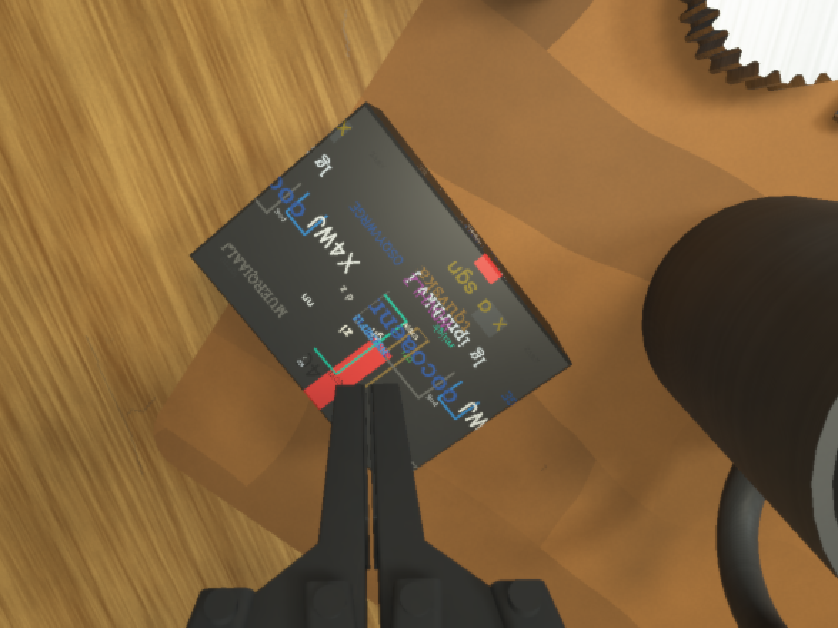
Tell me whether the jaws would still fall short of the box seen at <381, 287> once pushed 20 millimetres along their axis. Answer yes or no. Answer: yes
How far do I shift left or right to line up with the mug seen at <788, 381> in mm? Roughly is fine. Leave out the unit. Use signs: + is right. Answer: 73
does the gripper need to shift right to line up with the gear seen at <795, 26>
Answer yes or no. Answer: yes
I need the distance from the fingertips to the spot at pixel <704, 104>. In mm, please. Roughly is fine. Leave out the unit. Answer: 127
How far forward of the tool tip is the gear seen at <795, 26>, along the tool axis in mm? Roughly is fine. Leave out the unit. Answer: 64
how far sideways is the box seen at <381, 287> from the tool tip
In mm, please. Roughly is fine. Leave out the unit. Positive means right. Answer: 4
